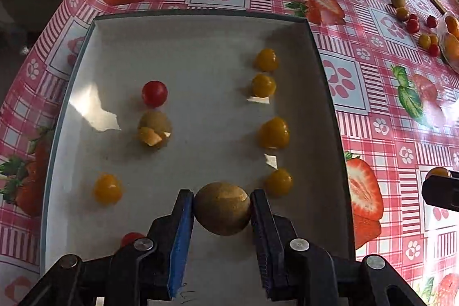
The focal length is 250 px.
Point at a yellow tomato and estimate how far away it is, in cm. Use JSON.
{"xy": [107, 189], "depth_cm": 15.9}
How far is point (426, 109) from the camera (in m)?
0.226
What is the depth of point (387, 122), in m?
0.216
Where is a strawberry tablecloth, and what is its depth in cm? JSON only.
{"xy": [383, 98], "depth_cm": 22.8}
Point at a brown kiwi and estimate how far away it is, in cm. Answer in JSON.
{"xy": [223, 208], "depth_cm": 10.6}
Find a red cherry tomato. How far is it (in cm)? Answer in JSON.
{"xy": [154, 93], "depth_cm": 19.2}
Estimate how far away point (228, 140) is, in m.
0.196
